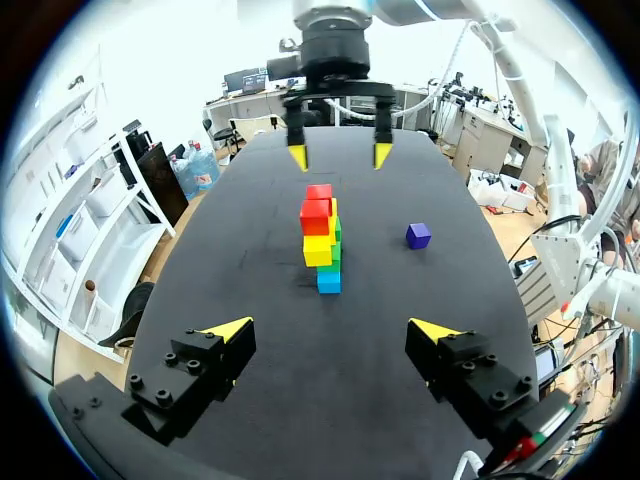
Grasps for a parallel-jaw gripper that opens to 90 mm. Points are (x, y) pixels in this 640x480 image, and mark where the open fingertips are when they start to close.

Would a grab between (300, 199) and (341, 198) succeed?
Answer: No

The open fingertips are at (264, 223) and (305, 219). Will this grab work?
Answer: No

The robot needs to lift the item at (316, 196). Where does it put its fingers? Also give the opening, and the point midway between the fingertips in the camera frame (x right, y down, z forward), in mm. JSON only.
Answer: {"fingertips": [[296, 228], [342, 227]], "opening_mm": 57, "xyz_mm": [-12, -20, 253]}

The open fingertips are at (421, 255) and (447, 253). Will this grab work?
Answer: No

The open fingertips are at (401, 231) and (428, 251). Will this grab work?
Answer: Yes

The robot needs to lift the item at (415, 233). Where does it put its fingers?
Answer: [[397, 236], [434, 242]]

